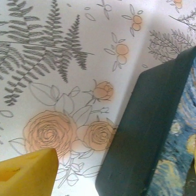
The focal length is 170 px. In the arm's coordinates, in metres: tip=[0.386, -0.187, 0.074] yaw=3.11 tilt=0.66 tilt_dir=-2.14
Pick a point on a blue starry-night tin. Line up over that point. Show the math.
Blue starry-night tin: at (154, 128)
Where the gripper would land: (99, 138)
Error right in the image ≈ 0.018 m
Error up in the image ≈ 0.015 m
Image right, in the arm's axes = (cos(yaw), sin(yaw)) = (cos(3.11), sin(3.11)) = (-1.000, 0.032)
Image up, in the arm's axes = (-sin(yaw), cos(yaw)) = (-0.032, -1.000)
Move = error right × image right + error up × image up = 0.018 × (-1.000, 0.032) + 0.015 × (-0.032, -1.000) = (-0.018, -0.014) m
Goal = tip + move = (0.386, -0.187) + (-0.018, -0.014) = (0.368, -0.201) m
Length of the move = √((-0.018)² + (-0.014)²) = 0.023 m
Lined up to begin with (within 0.02 m)? 0.023 ≥ 0.02, so no
